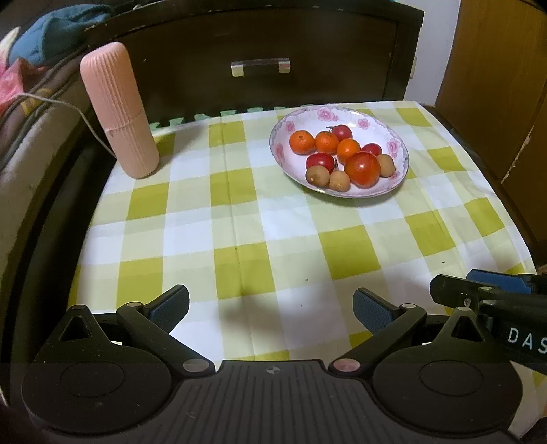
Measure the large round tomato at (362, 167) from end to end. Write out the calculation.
Physical size ≈ 4.1 cm
Endpoints: (353, 154), (374, 184)
Apparent size = √((374 − 353)² + (184 − 154)²) = 37 px
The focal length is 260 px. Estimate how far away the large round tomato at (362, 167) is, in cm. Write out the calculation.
Distance = focal length × physical size / apparent size = 260 × 4.1 / 37 = 28.8 cm
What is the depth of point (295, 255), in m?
0.253
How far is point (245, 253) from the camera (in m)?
0.254
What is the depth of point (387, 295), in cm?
22.6
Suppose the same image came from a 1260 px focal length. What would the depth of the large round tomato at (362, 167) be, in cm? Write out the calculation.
Distance = focal length × physical size / apparent size = 1260 × 4.1 / 37 = 139.6 cm
